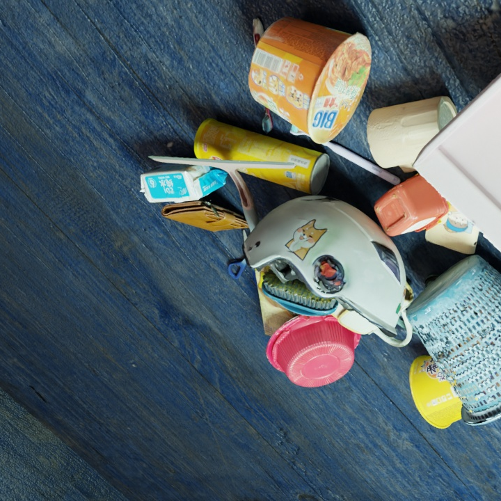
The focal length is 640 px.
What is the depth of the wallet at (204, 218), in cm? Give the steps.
Edges: (167, 204), (248, 228)
True size parallel to the image plane: about 15.4 cm
Apparent size = sqrt((248 - 167)^2 + (228 - 204)^2) = 84 px
Depth = focal length * true size / apparent size = 640 * 15.4 / 84 = 117.3 cm
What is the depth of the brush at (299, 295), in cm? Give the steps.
Edges: (262, 275), (334, 312)
True size parallel to the image plane: about 14.4 cm
Apparent size = sqrt((334 - 262)^2 + (312 - 275)^2) = 81 px
Depth = focal length * true size / apparent size = 640 * 14.4 / 81 = 113.8 cm
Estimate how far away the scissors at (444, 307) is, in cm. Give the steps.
Edges: (458, 263), (458, 351)
True size parallel to the image plane: about 15.5 cm
Apparent size = 351 - 263 = 88 px
Depth = focal length * true size / apparent size = 640 * 15.5 / 88 = 112.7 cm
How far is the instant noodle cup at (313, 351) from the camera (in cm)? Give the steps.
Edges: (266, 347), (356, 347)
True size parallel to the image plane: about 17.5 cm
Apparent size = 356 - 266 = 90 px
Depth = focal length * true size / apparent size = 640 * 17.5 / 90 = 124.4 cm
